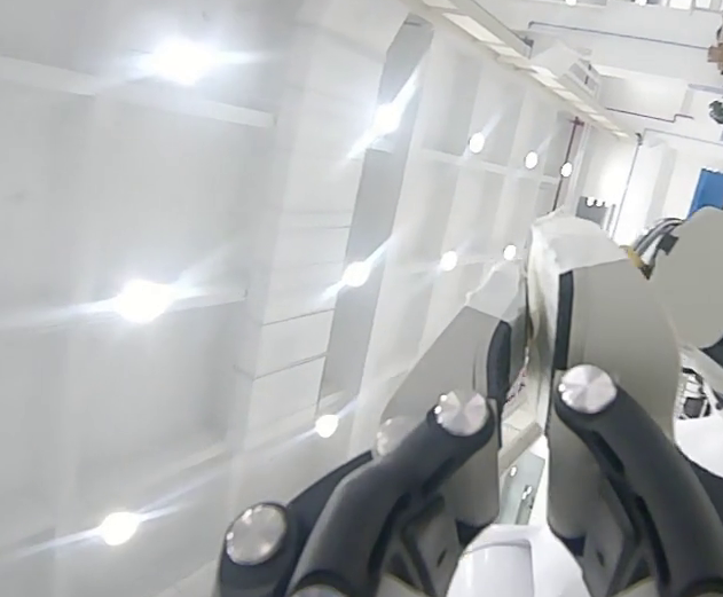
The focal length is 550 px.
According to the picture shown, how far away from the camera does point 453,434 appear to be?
83mm

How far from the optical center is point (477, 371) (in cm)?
9.6

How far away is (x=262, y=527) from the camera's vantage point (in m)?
0.080

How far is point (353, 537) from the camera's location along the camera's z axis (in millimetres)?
73

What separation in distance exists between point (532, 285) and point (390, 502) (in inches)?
2.30

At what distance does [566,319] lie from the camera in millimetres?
96

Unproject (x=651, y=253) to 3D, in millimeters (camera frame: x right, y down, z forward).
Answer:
(123, -20, 217)

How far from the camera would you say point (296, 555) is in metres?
0.078

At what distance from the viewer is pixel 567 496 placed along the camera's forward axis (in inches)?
3.50

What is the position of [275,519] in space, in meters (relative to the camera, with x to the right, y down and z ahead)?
(-0.011, 0.030, 0.081)

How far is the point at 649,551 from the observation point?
0.213 ft

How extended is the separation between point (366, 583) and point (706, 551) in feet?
0.133

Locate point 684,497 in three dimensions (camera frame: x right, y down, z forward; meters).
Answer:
(0.041, 0.026, 0.065)

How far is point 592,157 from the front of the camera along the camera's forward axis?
5643mm
